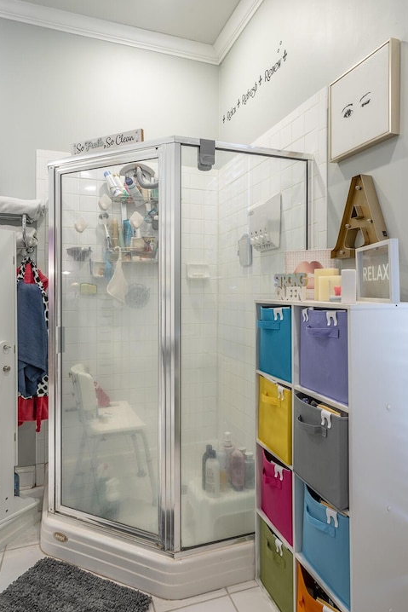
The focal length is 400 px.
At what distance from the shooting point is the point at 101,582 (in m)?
1.64

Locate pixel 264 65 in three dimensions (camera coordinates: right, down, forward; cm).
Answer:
(33, -132, 216)

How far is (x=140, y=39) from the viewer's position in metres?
2.57

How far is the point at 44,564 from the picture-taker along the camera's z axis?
5.73ft

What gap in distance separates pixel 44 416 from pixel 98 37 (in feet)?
7.77

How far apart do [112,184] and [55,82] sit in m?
1.19

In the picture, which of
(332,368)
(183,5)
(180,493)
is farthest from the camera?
(183,5)

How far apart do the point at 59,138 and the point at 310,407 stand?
7.21 feet

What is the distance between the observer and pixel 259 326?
1602 millimetres

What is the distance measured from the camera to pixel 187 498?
5.50ft

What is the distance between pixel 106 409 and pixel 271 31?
2.11 meters

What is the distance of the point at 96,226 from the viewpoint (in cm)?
180

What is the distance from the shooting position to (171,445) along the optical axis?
5.36 feet

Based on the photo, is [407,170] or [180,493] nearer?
[407,170]

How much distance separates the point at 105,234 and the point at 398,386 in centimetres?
131

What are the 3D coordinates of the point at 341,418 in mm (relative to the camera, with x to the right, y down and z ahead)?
(379, 310, 1101)

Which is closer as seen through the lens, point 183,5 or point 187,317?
point 187,317

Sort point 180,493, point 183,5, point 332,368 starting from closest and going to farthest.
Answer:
1. point 332,368
2. point 180,493
3. point 183,5

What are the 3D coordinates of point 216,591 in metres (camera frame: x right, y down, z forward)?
(0.05, 1.14, 1.60)

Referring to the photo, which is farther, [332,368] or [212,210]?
[212,210]

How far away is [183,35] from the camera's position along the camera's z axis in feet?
8.56

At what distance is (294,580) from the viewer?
4.48 ft

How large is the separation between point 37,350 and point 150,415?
0.84 metres
